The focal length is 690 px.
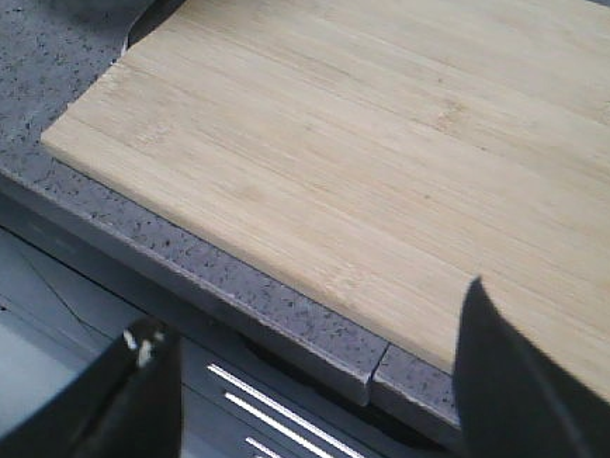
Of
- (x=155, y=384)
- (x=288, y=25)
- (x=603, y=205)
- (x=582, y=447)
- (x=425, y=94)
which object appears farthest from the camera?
(x=288, y=25)

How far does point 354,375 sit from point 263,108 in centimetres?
15.1

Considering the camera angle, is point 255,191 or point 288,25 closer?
point 255,191

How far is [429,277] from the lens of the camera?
0.318 meters

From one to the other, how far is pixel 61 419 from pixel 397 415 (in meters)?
0.256

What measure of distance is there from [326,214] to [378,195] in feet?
0.090

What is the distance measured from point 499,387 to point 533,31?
0.340 m

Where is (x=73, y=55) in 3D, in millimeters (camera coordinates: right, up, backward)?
(-143, 108, -423)

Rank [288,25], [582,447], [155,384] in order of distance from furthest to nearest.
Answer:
1. [288,25]
2. [155,384]
3. [582,447]

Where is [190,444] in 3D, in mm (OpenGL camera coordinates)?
(-167, -313, -1040)

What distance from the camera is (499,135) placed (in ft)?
1.162

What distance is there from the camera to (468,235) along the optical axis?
12.87 inches

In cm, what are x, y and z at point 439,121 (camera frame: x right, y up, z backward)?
(7.1, 5.6, -36.1)

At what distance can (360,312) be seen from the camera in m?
0.312

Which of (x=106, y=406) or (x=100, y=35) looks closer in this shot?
(x=106, y=406)

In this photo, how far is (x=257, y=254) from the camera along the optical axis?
329 mm

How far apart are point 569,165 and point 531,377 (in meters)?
0.278

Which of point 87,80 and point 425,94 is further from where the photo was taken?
point 87,80

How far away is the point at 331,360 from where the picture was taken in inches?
12.24

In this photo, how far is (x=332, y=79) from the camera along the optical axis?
379 mm

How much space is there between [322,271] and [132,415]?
9.14 inches

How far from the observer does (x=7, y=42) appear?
431mm

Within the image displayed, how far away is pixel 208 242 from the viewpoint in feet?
1.132
